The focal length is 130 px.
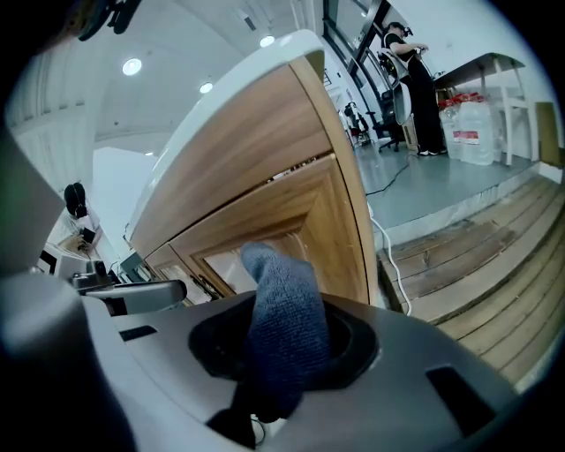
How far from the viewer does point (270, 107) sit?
0.254 feet

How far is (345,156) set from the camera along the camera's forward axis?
0.271 feet

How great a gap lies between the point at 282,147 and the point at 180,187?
0.416 ft

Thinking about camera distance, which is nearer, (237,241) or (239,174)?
(239,174)

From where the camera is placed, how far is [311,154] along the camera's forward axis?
89mm

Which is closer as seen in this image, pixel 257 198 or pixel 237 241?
pixel 257 198

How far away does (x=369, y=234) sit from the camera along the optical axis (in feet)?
0.349

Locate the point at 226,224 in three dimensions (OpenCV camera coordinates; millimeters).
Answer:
(-62, -1, 139)

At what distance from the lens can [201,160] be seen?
109 mm

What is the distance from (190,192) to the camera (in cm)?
13.1

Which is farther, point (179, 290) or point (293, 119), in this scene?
point (179, 290)

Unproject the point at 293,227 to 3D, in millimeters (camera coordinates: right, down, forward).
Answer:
(10, 1, 123)

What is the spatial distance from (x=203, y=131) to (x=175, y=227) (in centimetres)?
14.5

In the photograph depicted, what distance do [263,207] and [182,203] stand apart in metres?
0.110

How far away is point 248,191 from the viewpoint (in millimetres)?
115

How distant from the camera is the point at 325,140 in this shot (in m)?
0.082

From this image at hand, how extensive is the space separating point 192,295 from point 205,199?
34.1 cm

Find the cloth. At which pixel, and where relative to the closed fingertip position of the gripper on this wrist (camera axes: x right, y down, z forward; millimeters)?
[284, 322], offset (8, -10, -54)
